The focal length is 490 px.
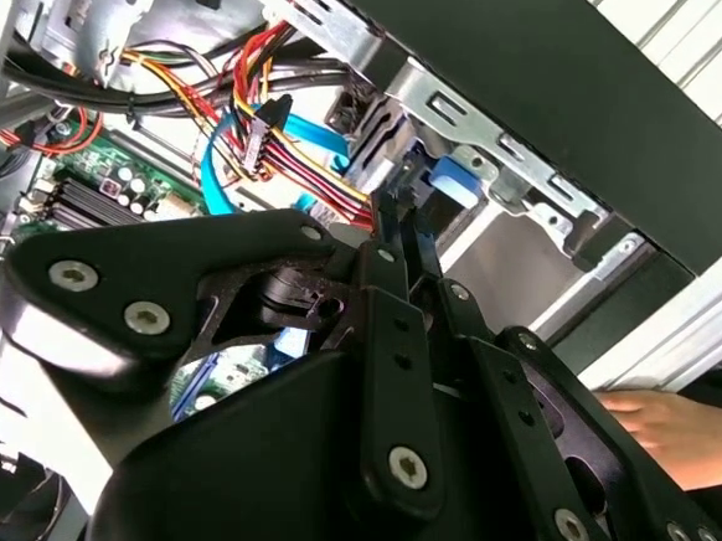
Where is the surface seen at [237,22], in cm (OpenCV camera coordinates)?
(-7.1, -14.2, 27.6)

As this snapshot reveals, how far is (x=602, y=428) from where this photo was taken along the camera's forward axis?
3.96 inches

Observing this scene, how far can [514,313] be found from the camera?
22.8 centimetres

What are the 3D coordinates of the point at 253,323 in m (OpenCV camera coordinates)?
(-0.024, 0.012, 0.109)

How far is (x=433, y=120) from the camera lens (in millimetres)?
142

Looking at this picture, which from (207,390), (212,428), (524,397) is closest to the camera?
(212,428)

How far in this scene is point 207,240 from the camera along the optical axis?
3.65 inches

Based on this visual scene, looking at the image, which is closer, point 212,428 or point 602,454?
point 212,428

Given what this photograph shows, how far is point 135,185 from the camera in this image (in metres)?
0.301

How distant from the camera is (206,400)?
0.400 m

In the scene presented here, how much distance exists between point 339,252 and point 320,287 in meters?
0.013

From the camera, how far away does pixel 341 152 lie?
0.687 ft

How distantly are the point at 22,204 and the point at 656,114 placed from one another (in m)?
0.331

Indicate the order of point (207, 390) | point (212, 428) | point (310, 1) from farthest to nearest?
point (207, 390) > point (310, 1) > point (212, 428)

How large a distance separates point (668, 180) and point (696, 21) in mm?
208

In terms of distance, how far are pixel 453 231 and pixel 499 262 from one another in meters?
0.097

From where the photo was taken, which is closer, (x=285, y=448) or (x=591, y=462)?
(x=285, y=448)

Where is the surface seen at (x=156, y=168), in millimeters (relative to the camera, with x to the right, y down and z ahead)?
(-130, -65, 310)

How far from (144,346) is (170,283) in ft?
0.048

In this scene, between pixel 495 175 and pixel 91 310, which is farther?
pixel 495 175

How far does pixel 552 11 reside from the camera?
0.124 m

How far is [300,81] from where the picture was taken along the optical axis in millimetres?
223

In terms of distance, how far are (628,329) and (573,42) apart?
0.336 ft
